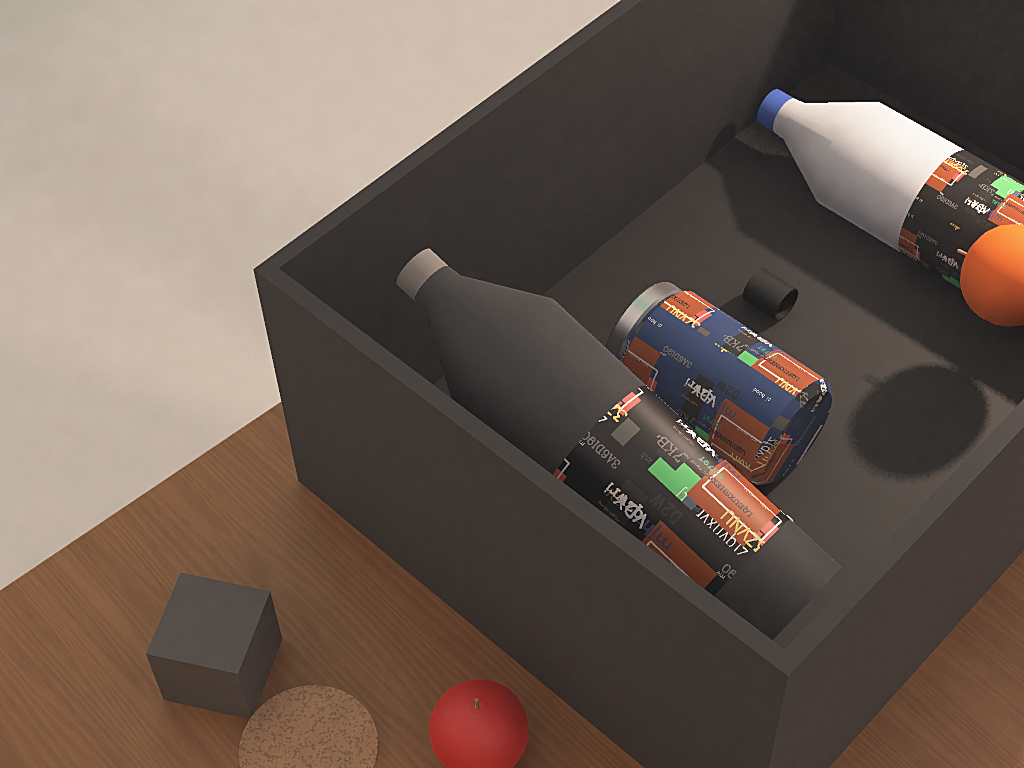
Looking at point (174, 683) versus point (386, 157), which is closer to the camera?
point (174, 683)

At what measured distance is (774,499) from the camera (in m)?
1.172

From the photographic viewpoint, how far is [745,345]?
1.149 meters

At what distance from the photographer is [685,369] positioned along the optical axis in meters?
1.148

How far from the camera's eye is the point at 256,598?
3.503ft

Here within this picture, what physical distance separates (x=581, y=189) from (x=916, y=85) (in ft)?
1.065

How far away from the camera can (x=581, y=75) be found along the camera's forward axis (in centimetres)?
116.0

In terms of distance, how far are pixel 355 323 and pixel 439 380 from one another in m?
0.139

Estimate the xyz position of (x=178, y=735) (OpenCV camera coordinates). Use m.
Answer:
(-0.209, 0.220, 1.077)

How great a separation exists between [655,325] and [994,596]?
28.5 cm

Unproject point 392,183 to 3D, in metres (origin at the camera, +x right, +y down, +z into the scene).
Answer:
(-0.074, -0.124, 1.063)

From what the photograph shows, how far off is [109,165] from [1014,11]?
5.523 feet

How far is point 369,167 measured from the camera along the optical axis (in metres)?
2.615

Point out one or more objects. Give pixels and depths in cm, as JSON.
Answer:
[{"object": "cap", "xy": [770, 294], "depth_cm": 125.3}, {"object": "cube", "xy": [215, 645], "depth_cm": 104.8}]

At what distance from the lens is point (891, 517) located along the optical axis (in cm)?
116.1

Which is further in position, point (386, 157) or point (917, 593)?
point (386, 157)

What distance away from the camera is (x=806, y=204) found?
1.343 metres
